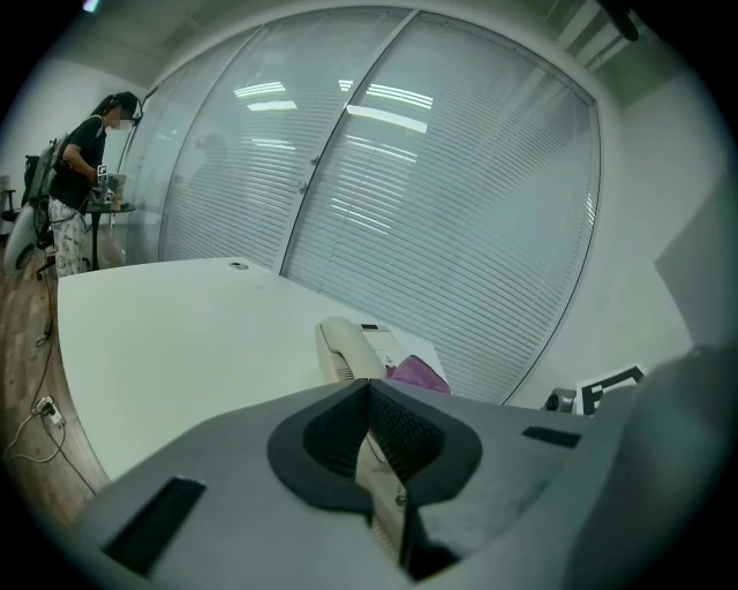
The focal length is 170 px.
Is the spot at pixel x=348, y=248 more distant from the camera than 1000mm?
no
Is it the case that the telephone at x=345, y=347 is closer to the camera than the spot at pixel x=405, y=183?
yes
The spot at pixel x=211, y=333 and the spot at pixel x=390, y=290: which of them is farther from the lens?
spot at pixel x=390, y=290
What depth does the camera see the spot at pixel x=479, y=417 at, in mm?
56
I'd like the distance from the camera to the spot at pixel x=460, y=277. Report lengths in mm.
533
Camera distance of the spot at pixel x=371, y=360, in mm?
215
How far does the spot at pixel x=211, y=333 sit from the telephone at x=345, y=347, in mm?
238
